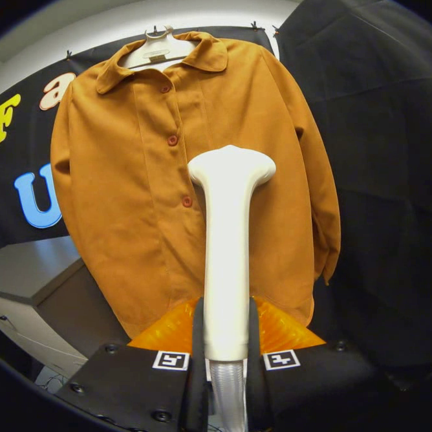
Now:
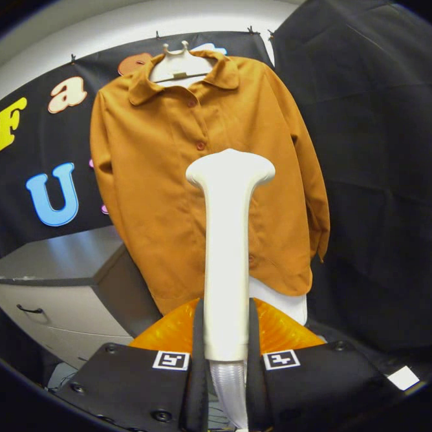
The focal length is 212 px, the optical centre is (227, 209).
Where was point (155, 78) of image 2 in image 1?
[130, 64]
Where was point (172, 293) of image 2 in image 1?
[138, 319]
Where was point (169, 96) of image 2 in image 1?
[140, 81]
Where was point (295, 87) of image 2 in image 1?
[303, 85]
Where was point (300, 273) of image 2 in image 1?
[299, 305]
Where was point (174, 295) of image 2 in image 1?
[140, 321]
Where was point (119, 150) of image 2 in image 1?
[78, 146]
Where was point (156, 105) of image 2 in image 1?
[124, 93]
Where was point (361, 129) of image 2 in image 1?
[377, 129]
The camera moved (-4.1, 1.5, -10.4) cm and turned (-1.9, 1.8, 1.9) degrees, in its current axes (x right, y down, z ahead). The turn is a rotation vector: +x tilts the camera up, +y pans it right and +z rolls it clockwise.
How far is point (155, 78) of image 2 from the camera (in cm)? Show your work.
Same point in image 1: (130, 64)
Lens distortion: too large to triangulate
Estimated depth ≈ 35.6 cm
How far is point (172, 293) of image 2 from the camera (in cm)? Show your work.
Same point in image 1: (138, 319)
Lens distortion: too large to triangulate
Estimated depth ≈ 40.3 cm
